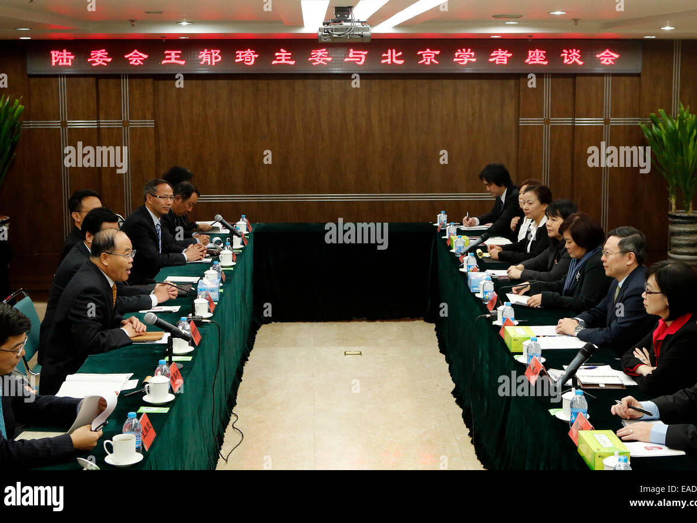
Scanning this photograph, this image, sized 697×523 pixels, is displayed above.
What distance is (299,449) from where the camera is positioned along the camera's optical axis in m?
4.28

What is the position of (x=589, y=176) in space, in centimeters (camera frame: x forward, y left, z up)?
(866, -255, 90)

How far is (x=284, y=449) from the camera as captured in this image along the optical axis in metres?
4.28

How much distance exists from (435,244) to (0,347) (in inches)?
174

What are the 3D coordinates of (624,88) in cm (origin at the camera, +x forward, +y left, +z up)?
(858, -290, 182)

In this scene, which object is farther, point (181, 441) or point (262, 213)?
point (262, 213)

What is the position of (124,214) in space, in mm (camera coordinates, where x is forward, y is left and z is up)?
(8672, 2364, 493)

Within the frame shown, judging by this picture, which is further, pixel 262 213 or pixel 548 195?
pixel 262 213

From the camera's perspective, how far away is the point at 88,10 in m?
6.98

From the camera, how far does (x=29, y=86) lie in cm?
852

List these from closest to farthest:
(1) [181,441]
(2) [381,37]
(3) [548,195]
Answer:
(1) [181,441] → (3) [548,195] → (2) [381,37]

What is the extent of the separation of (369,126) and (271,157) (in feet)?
3.55

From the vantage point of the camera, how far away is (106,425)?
9.05 ft

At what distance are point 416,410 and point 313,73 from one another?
4703 mm

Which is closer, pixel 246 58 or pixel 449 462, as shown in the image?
pixel 449 462

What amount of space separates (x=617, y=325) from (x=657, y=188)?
220 inches

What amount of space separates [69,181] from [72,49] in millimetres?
1354

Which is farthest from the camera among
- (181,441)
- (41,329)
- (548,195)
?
(548,195)

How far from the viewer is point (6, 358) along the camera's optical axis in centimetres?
260

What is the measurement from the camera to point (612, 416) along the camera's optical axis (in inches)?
112

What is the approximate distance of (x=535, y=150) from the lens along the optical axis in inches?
339

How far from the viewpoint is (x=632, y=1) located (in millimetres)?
6451

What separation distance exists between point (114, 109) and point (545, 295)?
18.9 feet
